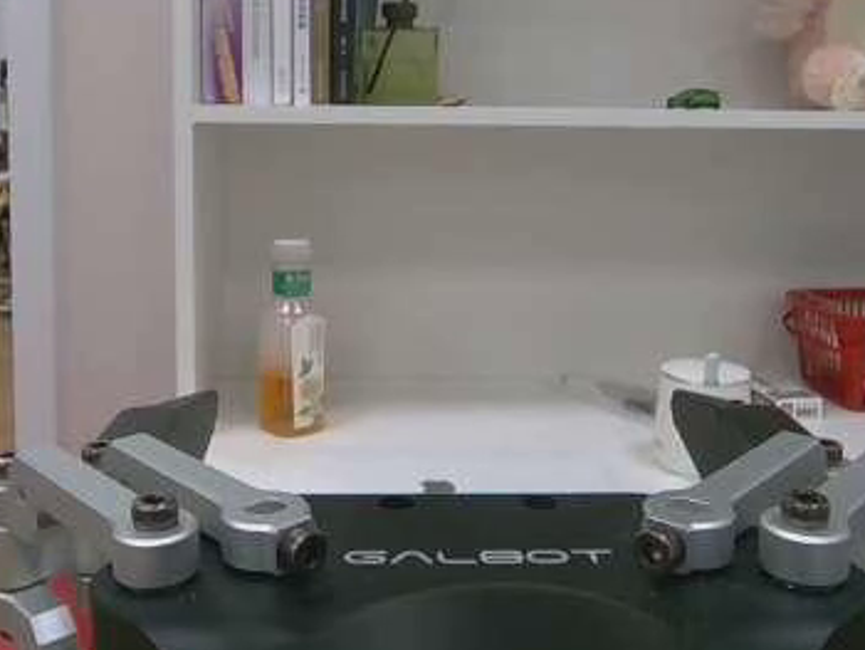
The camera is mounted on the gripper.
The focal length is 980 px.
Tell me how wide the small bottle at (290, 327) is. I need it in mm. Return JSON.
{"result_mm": 64}
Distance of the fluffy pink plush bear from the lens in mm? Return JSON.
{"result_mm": 1122}
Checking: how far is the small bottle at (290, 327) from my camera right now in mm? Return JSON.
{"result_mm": 998}
